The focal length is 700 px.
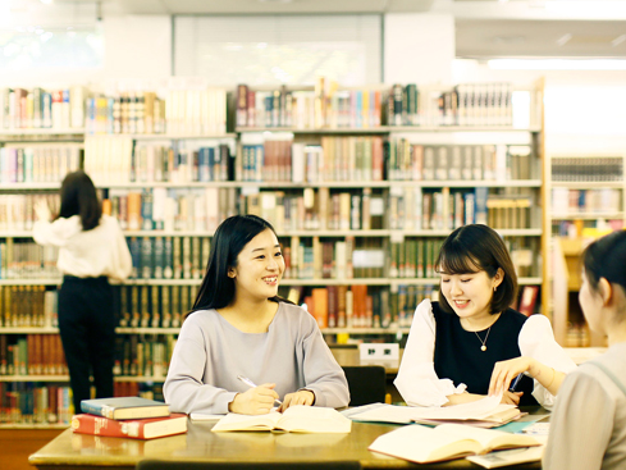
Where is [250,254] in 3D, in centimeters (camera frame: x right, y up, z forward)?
(-20, -6, 220)

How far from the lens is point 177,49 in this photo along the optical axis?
592cm

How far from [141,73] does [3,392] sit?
273cm

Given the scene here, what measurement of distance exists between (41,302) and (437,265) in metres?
3.59

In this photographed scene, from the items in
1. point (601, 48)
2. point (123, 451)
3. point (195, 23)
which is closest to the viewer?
point (123, 451)

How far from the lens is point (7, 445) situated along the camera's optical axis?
4.69 metres

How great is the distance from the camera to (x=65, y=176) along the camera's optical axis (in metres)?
4.76

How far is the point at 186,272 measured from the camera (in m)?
4.90

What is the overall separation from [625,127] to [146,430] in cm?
981

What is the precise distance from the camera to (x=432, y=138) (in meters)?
5.36

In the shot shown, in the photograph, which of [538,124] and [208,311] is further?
[538,124]

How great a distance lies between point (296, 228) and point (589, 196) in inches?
204

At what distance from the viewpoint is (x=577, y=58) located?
7.53m

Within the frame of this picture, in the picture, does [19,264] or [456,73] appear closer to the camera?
[19,264]

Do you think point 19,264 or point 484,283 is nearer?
point 484,283

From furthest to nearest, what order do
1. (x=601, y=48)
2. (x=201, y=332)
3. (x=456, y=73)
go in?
(x=456, y=73) → (x=601, y=48) → (x=201, y=332)

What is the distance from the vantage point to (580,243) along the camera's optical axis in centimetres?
469

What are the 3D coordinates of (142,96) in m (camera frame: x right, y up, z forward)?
(-1.20, 0.97, 4.95)

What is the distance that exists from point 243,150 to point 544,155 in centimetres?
206

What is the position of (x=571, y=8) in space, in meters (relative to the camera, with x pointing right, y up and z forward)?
(2.23, 1.95, 5.97)

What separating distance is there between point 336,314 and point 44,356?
208 cm

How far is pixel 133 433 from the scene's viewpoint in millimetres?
1653

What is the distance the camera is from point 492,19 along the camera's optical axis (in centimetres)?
610
